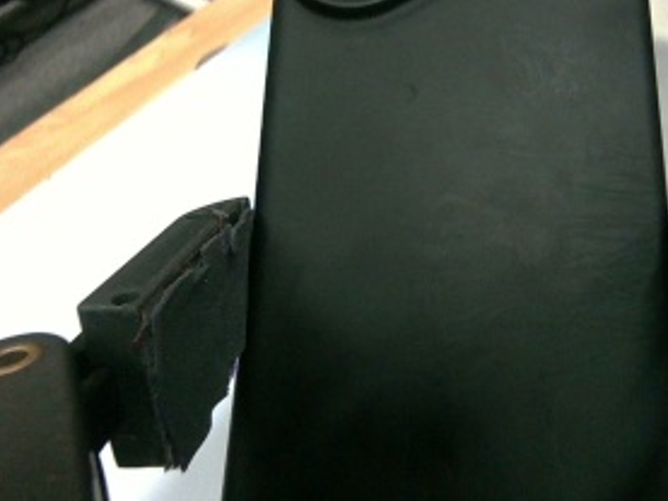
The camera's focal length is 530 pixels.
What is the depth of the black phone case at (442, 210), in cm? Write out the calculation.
True size ≈ 6.8 cm
Opposite edges: (259, 210), (664, 210)
Size in the image = 664 - 259 = 405 px
Distance = focal length × true size / size in the image = 530 × 6.8 / 405 = 8.9 cm
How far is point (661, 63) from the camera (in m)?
0.200
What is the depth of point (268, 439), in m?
0.081
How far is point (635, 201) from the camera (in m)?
0.088
